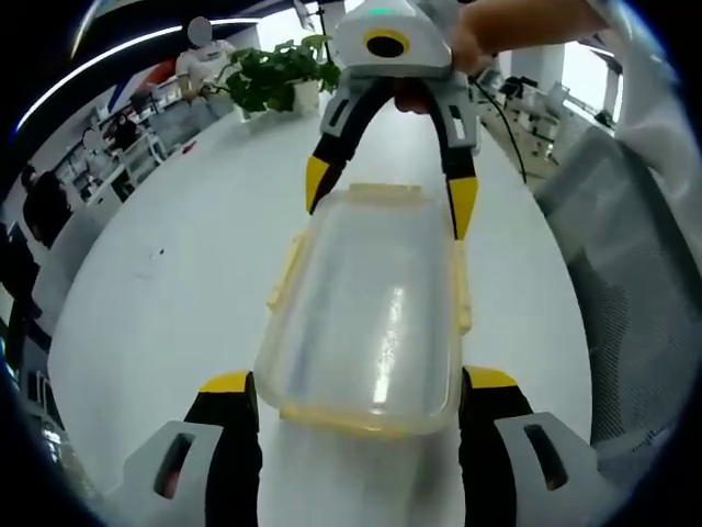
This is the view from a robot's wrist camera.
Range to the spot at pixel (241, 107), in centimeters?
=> The spot at pixel (241, 107) sits about 46.8 cm away.
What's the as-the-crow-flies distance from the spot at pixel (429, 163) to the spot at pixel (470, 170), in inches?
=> My estimate is 9.5 in.
